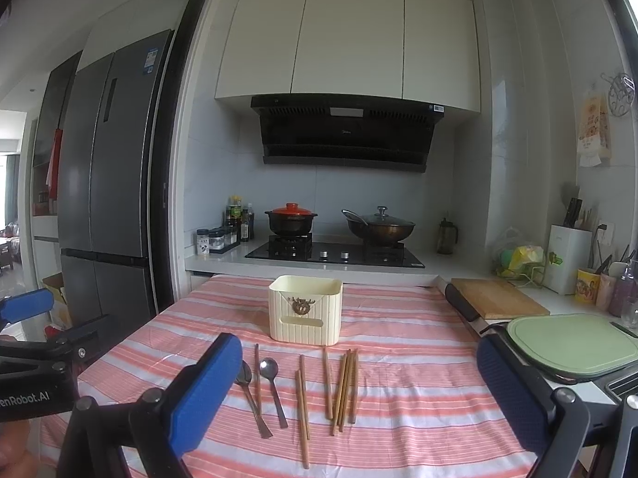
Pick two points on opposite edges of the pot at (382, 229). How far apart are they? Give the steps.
Real size ≈ 29.8 cm
Edge pixels: (349, 229), (414, 223)
Apparent size = √((414 - 349)² + (229 - 223)²) = 65 px
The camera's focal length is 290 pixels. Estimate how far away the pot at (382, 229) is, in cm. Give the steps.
Distance from the camera = focal length × real size / apparent size = 290 × 29.8 / 65 = 133.0 cm
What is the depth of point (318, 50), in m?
1.076
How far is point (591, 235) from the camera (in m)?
0.812
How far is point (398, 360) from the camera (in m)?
0.579
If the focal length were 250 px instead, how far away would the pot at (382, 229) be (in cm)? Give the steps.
Distance from the camera = focal length × real size / apparent size = 250 × 29.8 / 65 = 114.6 cm
